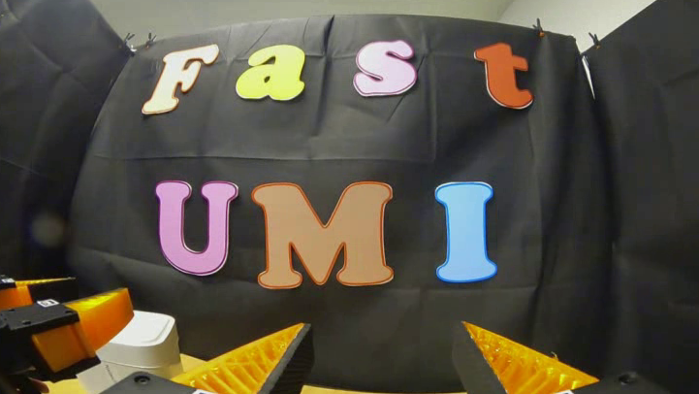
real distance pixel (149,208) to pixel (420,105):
886 mm.
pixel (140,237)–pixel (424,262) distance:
842 mm.
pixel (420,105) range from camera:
866 mm.
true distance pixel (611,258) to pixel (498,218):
411 mm.
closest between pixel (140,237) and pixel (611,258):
Pixel (611,258).
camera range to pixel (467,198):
774 mm.
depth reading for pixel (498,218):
758 mm.
